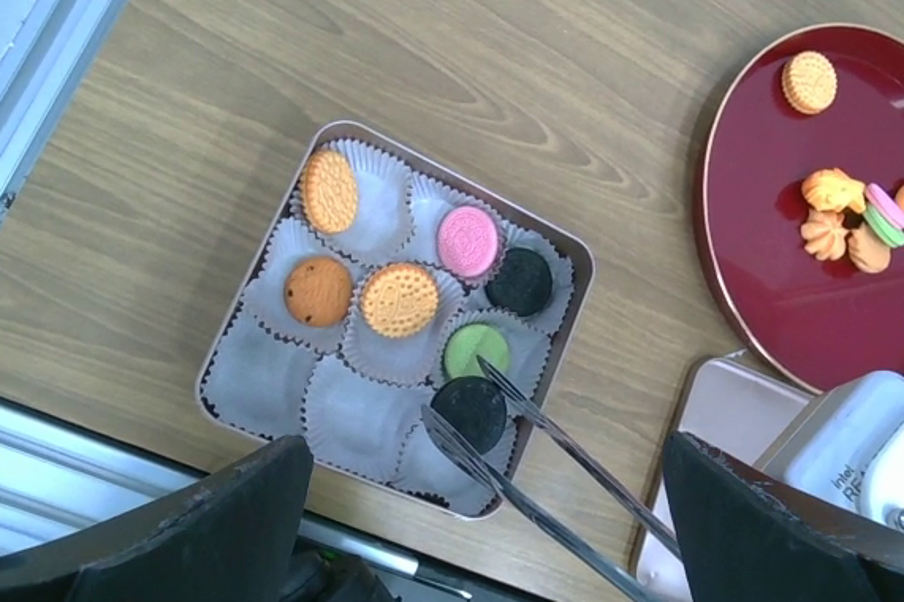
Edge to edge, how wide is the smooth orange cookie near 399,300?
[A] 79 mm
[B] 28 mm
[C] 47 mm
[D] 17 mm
C
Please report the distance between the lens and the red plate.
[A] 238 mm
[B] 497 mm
B
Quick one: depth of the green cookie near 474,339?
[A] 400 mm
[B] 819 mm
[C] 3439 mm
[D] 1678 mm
A
